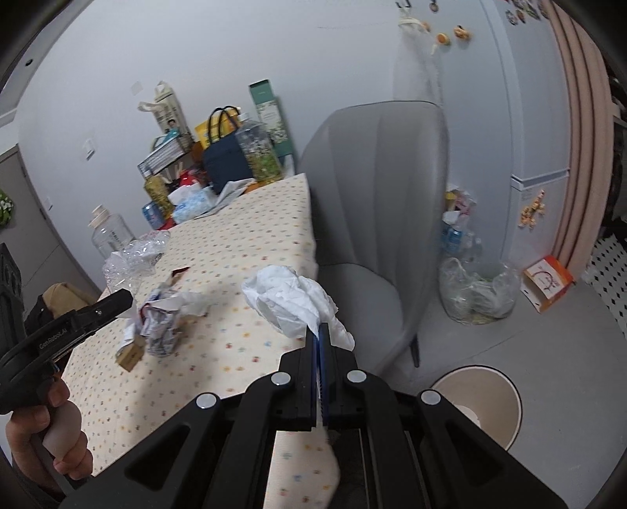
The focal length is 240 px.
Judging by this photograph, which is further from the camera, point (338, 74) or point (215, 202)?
point (338, 74)

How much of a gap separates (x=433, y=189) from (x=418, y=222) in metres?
0.076

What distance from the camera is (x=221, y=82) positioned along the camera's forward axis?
0.756m

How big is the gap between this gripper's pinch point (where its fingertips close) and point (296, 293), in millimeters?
25

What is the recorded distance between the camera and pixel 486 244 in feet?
2.960

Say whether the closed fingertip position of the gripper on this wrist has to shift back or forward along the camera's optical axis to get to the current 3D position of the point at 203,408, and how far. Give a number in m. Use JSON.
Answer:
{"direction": "back", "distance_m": 0.069}

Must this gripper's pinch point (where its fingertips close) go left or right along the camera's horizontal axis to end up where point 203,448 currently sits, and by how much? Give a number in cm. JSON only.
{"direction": "left", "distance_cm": 3.1}

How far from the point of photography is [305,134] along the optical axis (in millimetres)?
954

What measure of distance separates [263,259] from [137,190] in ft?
3.792

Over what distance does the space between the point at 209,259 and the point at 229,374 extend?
26.9cm

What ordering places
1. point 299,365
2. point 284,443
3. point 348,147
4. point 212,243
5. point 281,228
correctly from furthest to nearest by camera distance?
point 348,147 > point 212,243 > point 281,228 > point 284,443 > point 299,365

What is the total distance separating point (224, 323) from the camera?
291mm

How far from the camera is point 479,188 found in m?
0.821

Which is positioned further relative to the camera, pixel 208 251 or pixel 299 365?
pixel 208 251

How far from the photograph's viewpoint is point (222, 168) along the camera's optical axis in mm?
695

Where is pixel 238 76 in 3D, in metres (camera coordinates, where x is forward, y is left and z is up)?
(0.750, 0.322, 0.822)

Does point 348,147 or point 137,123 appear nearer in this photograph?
point 348,147

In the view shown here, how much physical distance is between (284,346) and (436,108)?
47.3 centimetres

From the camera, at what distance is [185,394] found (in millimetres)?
220

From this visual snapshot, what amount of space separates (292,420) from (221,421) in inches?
0.92

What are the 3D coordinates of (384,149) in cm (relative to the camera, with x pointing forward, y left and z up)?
(48.4, -16.0, 27.0)

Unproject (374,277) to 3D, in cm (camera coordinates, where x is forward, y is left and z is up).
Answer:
(67.8, -17.6, -2.5)

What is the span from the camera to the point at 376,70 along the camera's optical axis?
2.505 ft

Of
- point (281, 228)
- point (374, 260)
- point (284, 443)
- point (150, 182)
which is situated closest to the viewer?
point (284, 443)

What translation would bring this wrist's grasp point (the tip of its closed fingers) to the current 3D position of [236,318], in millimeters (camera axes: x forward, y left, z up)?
(160, 99, -27)

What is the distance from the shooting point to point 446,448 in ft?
0.139

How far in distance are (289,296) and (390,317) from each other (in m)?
0.488
